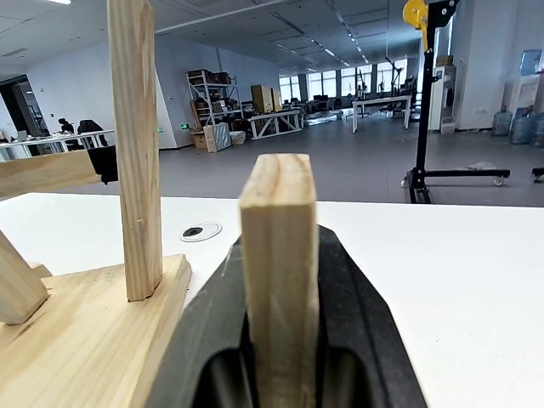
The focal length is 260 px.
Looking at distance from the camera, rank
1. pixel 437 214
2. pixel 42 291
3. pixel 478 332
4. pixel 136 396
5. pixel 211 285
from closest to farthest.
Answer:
pixel 211 285
pixel 136 396
pixel 478 332
pixel 42 291
pixel 437 214

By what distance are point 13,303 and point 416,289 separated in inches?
11.38

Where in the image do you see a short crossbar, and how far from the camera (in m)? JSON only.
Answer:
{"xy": [280, 255], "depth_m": 0.058}

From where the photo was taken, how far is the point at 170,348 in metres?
0.056

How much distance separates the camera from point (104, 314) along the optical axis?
0.577 ft

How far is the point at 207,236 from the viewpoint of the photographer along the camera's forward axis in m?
0.307

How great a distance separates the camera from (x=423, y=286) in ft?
0.639

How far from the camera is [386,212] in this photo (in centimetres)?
29.9

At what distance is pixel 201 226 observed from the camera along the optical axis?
0.335 meters

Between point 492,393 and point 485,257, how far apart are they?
0.118 metres

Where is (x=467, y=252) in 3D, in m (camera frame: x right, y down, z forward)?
(0.158, 0.031, 0.219)

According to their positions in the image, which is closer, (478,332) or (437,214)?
(478,332)

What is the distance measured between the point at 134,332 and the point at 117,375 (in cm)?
2.9

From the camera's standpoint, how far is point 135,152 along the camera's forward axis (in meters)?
0.161

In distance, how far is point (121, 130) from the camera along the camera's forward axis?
0.513 ft

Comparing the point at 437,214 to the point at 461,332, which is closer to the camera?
the point at 461,332

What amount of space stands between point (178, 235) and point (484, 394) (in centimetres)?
30.9

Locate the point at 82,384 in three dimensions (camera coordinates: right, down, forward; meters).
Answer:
(-0.099, 0.084, 0.127)
